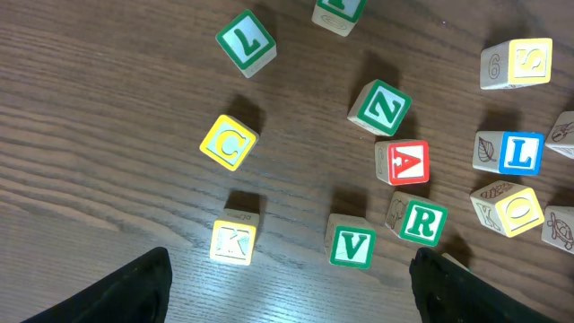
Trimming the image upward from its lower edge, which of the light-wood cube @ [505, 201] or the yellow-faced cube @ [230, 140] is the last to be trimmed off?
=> the yellow-faced cube
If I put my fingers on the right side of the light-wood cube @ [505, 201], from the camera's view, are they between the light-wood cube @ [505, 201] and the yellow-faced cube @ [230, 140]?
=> no
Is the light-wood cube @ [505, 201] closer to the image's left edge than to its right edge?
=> no
